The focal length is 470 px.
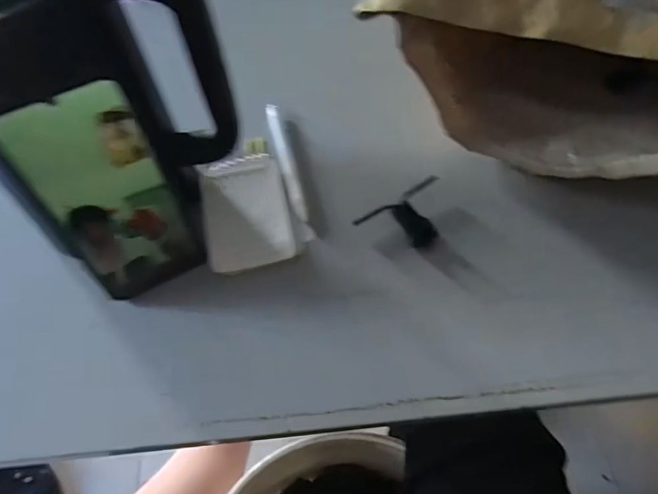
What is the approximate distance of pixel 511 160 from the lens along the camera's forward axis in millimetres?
424

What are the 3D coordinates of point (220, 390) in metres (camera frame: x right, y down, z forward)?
(-0.079, 0.105, 0.345)

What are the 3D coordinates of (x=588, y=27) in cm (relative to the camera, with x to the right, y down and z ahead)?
(21.7, -18.3, 39.7)

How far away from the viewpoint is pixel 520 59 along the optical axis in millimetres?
495

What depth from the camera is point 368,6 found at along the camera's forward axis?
38.5 centimetres

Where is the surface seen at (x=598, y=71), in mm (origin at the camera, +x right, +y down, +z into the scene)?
(280, -181, 492)

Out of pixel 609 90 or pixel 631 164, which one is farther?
pixel 609 90

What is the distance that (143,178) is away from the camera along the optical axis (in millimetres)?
318

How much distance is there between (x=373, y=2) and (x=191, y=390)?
0.332m

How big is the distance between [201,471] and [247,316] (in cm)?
27.2

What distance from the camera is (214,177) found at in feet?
1.383

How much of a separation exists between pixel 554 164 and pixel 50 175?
39.2cm

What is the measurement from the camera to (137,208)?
329 mm

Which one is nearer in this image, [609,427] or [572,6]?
[572,6]

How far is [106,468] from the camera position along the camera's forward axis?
0.805 metres

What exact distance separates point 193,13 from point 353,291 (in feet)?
0.738

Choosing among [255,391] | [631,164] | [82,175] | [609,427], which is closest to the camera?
[82,175]

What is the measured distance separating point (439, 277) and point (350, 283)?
0.072 meters

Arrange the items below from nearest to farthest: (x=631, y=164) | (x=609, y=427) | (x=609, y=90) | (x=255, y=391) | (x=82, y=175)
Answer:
(x=82, y=175)
(x=255, y=391)
(x=631, y=164)
(x=609, y=90)
(x=609, y=427)

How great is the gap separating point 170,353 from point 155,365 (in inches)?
0.52

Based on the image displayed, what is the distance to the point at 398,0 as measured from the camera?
0.375 meters

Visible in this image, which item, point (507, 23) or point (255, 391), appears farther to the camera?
point (507, 23)

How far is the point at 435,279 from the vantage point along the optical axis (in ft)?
1.246
